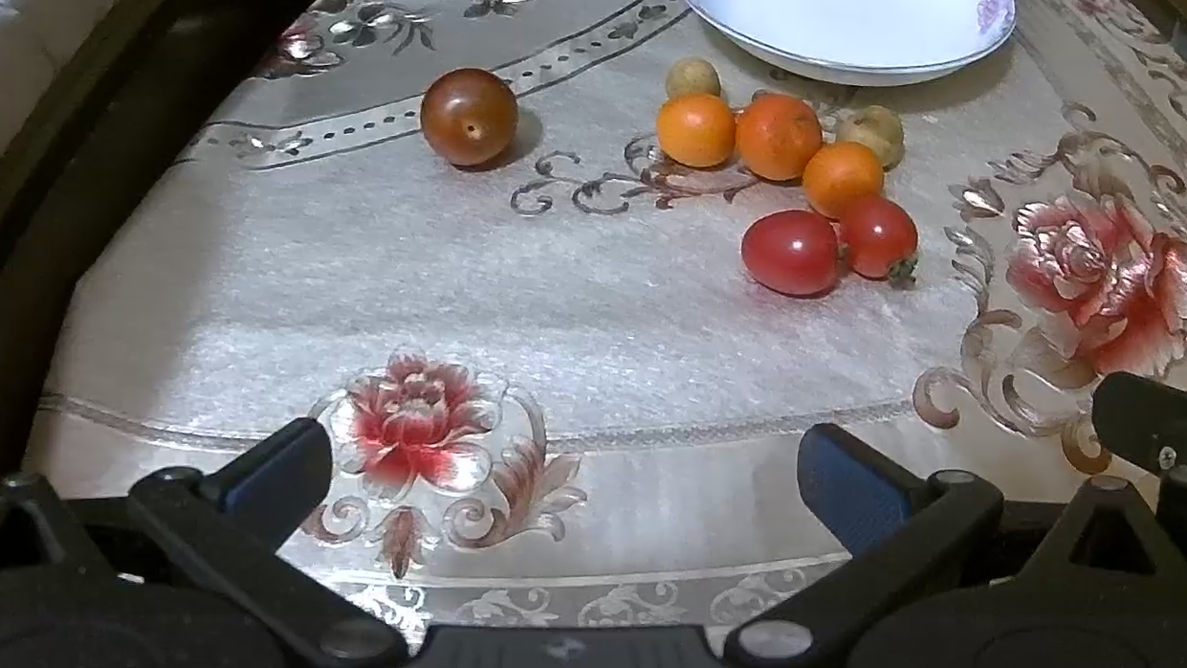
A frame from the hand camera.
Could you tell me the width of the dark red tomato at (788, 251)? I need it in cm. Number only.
3.4
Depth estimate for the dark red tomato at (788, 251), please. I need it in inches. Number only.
9.2
